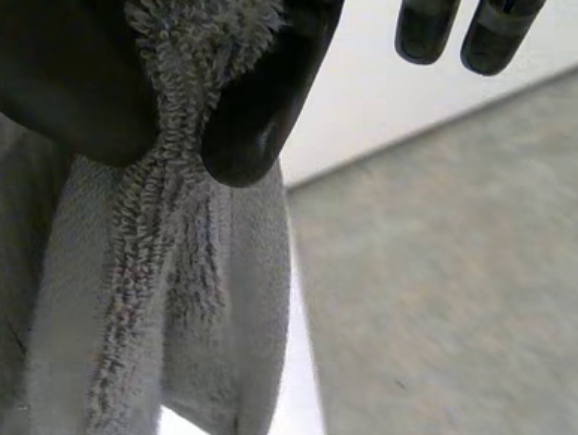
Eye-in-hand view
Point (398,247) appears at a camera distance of 809 mm.
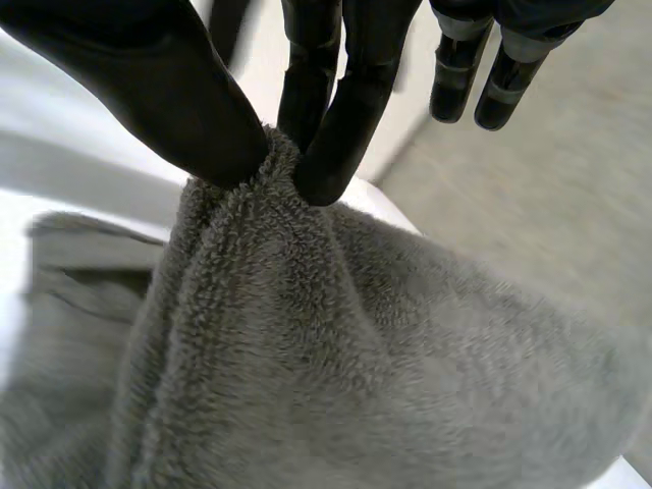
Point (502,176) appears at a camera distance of 782 mm.
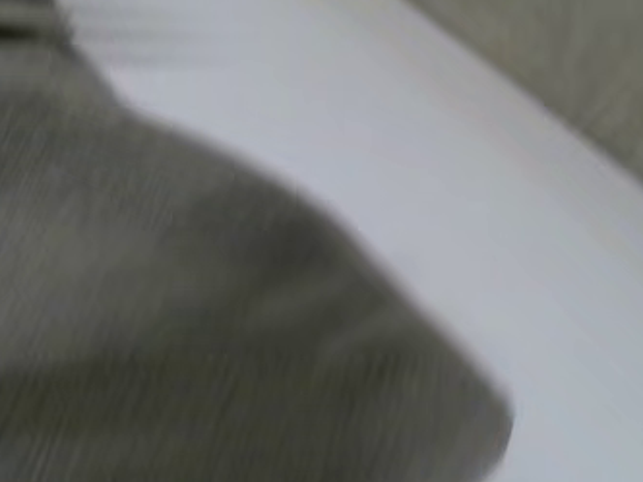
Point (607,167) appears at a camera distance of 658 mm.
